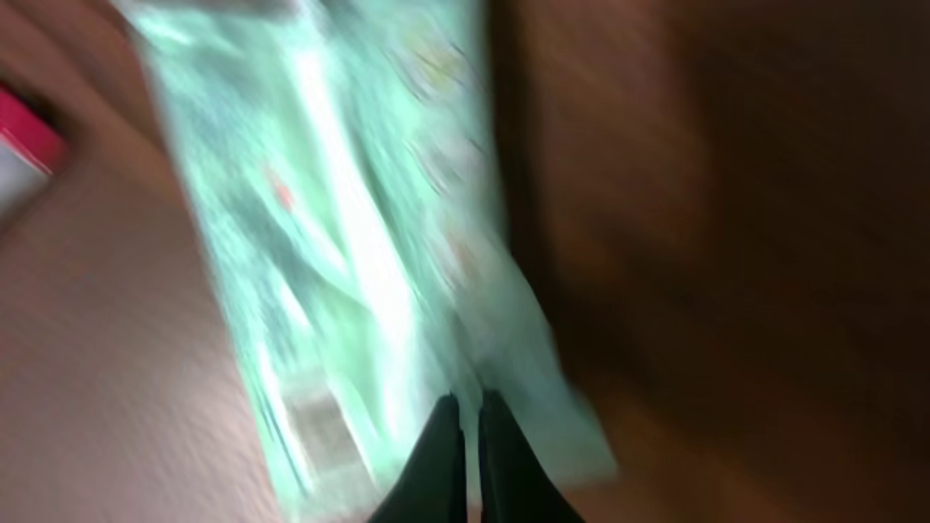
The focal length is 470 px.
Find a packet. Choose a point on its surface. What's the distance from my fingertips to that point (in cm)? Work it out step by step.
Where the fingertips would meet: pixel (459, 432), depth: about 9.5 cm
Packet: pixel (334, 218), depth: about 12.3 cm
Ahead = object depth - fingertip depth = 12.3 - 9.5 = 2.8 cm
Right of the fingertips: about -3.3 cm
Down from the fingertips: about -4.5 cm
Total distance = sqrt(ahead^2 + right^2 + down^2) = sqrt(2.8^2 + (-3.3)^2 + (-4.5)^2) = 6.2 cm
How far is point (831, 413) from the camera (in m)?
0.122
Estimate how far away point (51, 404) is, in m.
0.129
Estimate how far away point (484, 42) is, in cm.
12.3
